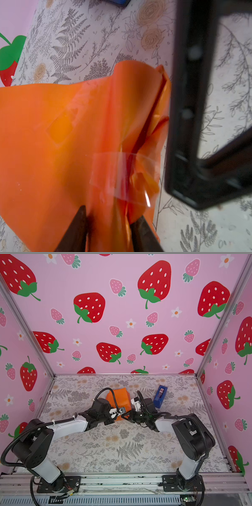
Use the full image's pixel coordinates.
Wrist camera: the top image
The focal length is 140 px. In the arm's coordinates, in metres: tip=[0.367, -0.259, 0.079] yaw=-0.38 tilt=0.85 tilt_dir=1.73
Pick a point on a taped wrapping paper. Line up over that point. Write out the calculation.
Taped wrapping paper: pixel (23, 141)
Where the gripper would land: (143, 194)
Error right in the picture ≈ -0.094 m
Error up in the picture ≈ 0.051 m
Picture right, in the arm's axes = (cos(yaw), sin(yaw)) = (cos(-0.38), sin(-0.38)) = (0.929, -0.371)
Picture up, in the arm's axes = (-sin(yaw), cos(yaw)) = (0.371, 0.929)
Move = error right × picture right + error up × picture up = -0.094 × (0.929, -0.371) + 0.051 × (0.371, 0.929) = (-0.068, 0.082) m
Goal = tip + move = (0.367, -0.259) + (-0.068, 0.082) = (0.299, -0.177) m
Length of the move = √((-0.068)² + 0.082²) = 0.107 m
Lined up before the move (within 0.02 m)? 0.107 ≥ 0.02, so no
